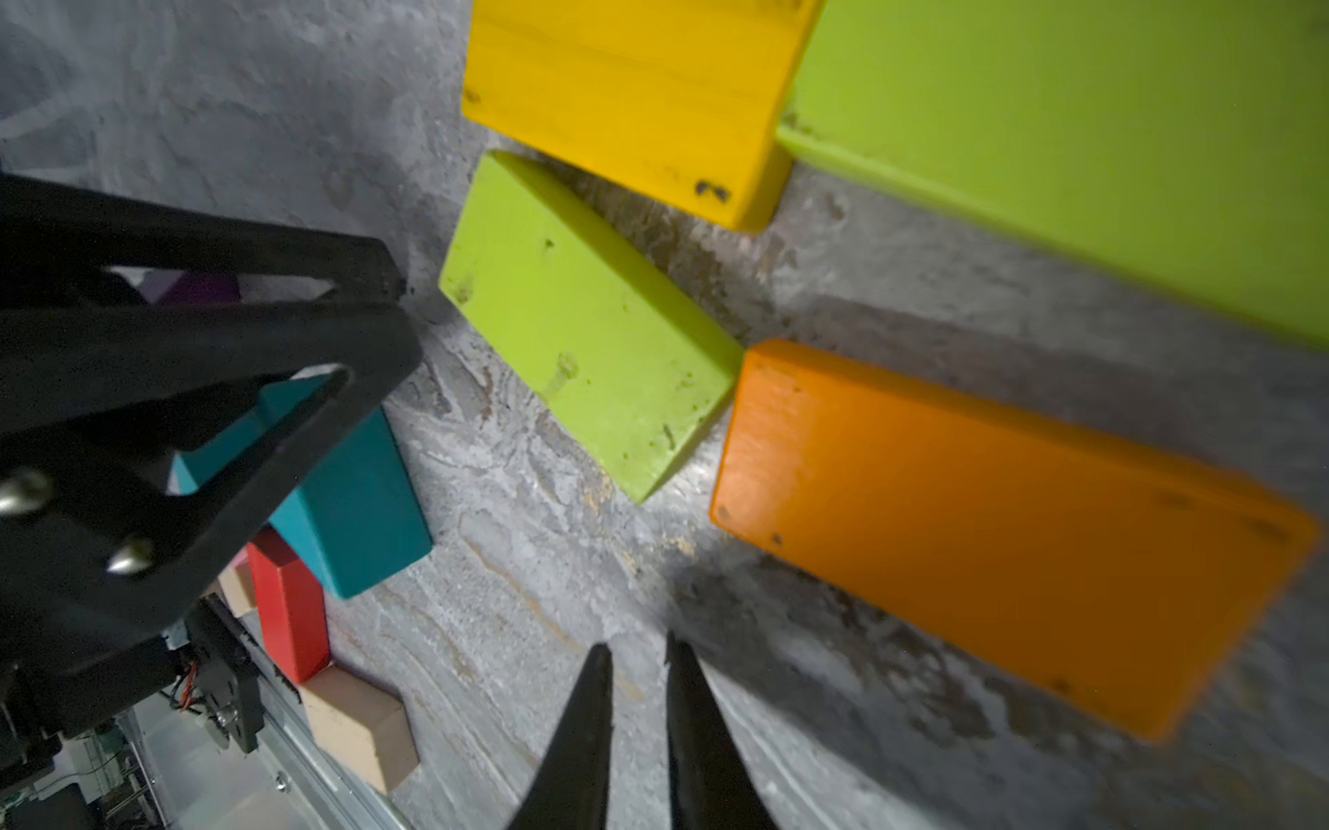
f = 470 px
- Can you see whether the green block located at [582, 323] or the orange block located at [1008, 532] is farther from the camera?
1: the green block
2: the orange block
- 1
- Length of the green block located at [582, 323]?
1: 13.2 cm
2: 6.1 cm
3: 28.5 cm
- 2
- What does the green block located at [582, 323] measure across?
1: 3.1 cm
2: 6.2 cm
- 1
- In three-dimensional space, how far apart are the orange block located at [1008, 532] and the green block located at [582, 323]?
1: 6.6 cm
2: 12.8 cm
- 1
